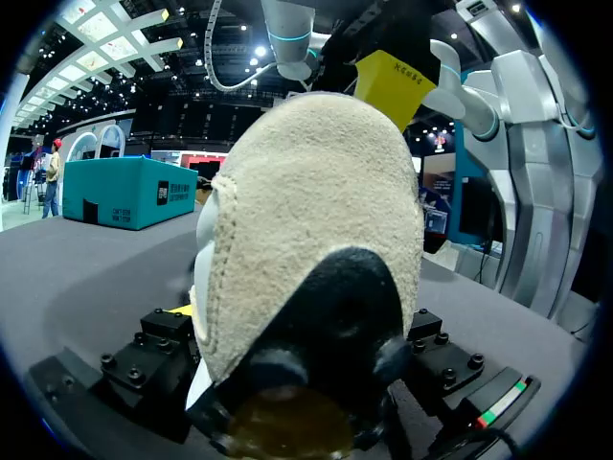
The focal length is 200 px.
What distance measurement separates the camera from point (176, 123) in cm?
423.9

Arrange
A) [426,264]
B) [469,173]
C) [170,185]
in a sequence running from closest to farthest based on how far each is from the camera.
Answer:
[426,264] < [170,185] < [469,173]

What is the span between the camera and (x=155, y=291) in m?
0.139

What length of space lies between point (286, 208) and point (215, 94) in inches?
239.50

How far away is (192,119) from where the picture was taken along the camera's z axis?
433.3cm

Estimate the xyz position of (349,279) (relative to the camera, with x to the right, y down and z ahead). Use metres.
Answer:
(0.011, 0.012, 0.045)

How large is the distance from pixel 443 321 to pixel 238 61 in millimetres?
5968

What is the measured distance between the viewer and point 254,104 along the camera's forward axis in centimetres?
459.5

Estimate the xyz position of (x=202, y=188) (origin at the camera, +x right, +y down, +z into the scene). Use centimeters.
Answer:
(-146.5, -62.0, 276.1)

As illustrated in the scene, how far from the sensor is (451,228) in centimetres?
177.5

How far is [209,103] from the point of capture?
14.217 ft

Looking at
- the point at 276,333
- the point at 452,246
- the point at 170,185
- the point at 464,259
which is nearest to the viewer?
the point at 276,333

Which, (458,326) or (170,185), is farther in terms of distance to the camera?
(170,185)

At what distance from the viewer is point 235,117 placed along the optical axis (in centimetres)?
458.3

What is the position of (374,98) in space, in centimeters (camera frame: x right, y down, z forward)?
(2.5, -4.5, 5.6)

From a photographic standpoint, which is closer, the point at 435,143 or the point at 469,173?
the point at 469,173

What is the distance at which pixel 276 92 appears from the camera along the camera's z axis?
457.7 cm

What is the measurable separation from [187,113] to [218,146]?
4.794 ft

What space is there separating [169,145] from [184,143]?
48.4cm

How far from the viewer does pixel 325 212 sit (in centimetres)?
4.8

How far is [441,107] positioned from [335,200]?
1.715 feet

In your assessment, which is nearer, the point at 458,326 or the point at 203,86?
the point at 458,326

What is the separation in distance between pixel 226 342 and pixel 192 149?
571.0cm
